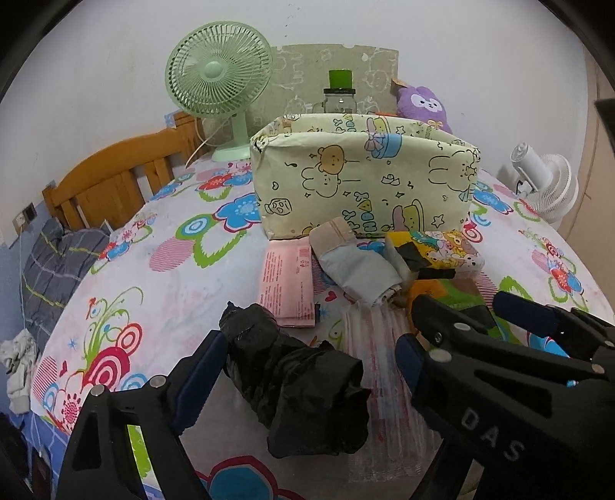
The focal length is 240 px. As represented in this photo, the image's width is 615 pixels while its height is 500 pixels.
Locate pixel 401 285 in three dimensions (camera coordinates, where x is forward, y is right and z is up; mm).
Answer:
(152, 62, -11)

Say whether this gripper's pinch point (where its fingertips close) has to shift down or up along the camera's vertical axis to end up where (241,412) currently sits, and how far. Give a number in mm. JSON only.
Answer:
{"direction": "down", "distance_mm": 45}

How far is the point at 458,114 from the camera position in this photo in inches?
20.13

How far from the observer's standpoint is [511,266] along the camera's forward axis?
0.585ft

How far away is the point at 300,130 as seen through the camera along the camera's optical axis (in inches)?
10.68

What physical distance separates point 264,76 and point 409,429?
1.745 feet

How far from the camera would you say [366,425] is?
0.080 meters

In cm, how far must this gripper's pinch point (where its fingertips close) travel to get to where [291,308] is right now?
2.9

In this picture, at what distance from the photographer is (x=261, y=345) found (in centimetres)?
10.9

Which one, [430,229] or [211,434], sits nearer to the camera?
[211,434]

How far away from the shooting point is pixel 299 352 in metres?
0.101

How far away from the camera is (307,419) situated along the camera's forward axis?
7.4cm

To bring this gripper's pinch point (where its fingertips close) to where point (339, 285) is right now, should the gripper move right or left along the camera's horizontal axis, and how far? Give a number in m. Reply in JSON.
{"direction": "right", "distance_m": 0.022}

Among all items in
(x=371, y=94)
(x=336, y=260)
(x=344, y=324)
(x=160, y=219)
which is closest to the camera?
(x=344, y=324)

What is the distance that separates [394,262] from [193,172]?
1.500ft

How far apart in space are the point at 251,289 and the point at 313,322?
6.1 centimetres

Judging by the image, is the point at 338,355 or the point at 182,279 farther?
the point at 182,279

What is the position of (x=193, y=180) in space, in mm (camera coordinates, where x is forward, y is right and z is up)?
(393, -223, 169)

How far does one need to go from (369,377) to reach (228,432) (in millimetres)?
83

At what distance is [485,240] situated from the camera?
21.0cm

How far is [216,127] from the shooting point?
55.7 cm

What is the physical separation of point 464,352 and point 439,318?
2.7 centimetres

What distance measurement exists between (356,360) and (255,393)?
53 mm

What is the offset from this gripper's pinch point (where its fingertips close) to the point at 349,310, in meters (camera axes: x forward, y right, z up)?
(0.027, 0.027, 0.007)

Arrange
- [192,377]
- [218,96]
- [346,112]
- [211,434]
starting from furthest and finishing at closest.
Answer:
1. [346,112]
2. [218,96]
3. [211,434]
4. [192,377]

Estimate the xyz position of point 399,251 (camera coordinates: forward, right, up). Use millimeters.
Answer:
(163, 65, 12)

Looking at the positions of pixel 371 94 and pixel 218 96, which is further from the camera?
pixel 371 94
